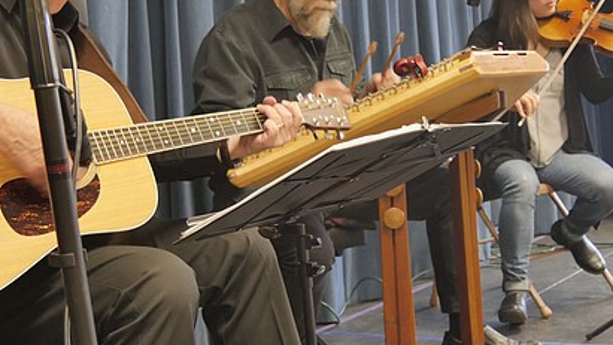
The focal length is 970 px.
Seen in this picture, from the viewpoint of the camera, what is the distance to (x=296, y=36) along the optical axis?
267 cm

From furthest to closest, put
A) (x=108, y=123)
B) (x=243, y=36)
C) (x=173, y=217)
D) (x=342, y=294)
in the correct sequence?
(x=342, y=294) → (x=173, y=217) → (x=243, y=36) → (x=108, y=123)

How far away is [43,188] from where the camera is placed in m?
1.74

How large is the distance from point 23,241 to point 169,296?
10.5 inches

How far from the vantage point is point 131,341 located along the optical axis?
1704 mm

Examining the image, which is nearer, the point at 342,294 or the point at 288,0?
the point at 288,0

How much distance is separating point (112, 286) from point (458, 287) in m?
1.15

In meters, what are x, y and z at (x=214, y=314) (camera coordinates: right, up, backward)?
(-0.19, -0.29, -2.01)

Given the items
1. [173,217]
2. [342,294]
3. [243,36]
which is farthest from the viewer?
[342,294]

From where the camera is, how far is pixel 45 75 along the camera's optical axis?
1165 millimetres

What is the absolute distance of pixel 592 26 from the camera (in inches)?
134

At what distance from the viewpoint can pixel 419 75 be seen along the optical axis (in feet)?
7.24

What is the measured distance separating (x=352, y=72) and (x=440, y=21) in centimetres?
198

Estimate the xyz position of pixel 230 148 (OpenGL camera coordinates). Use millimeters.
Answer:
(-171, 54, -2189)

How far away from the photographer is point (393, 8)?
13.9 feet

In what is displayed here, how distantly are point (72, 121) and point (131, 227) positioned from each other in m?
0.59

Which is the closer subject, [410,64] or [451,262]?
[410,64]

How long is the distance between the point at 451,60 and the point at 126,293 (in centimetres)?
94

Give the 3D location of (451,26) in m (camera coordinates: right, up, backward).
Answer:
(0.71, 0.71, -4.70)

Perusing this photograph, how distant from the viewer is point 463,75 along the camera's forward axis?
2.16m

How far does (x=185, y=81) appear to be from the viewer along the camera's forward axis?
3.18 meters

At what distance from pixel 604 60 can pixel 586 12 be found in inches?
122

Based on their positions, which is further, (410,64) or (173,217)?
(173,217)
